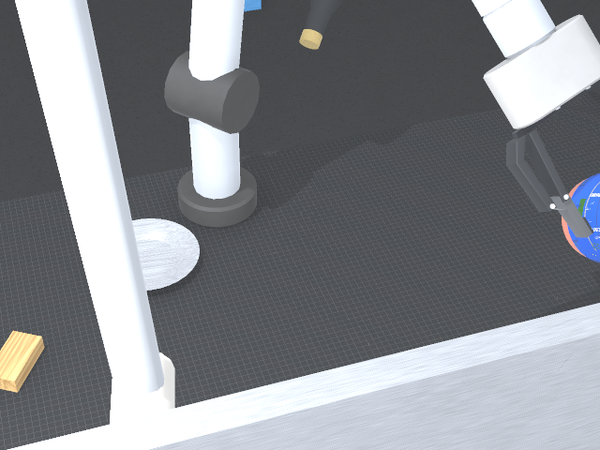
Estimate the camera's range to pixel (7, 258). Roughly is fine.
~1.3 meters
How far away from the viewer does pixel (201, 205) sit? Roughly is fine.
~1.4 meters
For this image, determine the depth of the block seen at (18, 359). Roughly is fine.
~1.2 meters
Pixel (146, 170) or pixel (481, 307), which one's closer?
pixel (481, 307)
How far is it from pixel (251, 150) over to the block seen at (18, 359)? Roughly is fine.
~1.5 meters
